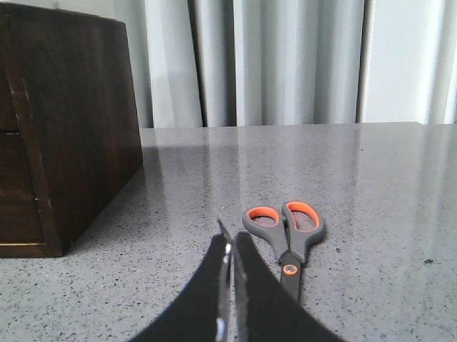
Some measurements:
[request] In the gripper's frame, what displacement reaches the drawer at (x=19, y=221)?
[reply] left by 0.177 m / down by 0.080 m / forward by 0.166 m
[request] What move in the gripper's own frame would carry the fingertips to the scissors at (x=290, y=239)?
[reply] right by 0.054 m / down by 0.097 m / forward by 0.162 m
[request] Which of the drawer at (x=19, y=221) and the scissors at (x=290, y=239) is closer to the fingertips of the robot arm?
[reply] the scissors
